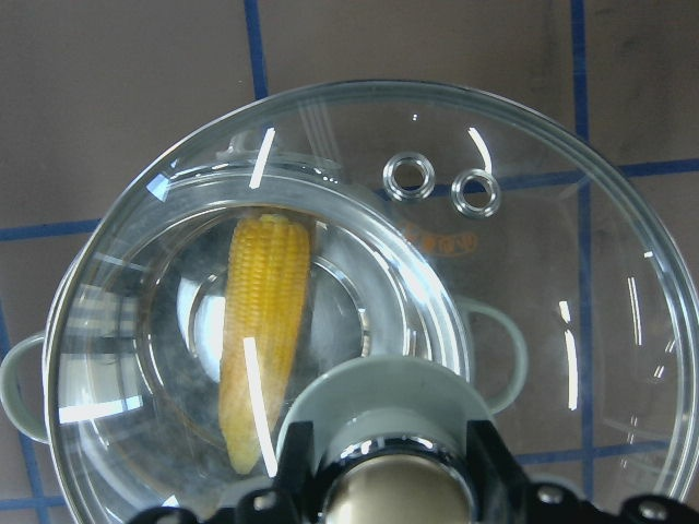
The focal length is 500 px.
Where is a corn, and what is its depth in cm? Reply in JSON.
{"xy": [270, 246], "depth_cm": 28.9}
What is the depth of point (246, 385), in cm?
28.6
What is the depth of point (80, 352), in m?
0.184
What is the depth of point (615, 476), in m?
0.434
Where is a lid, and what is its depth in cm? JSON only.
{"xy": [339, 223], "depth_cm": 24.6}
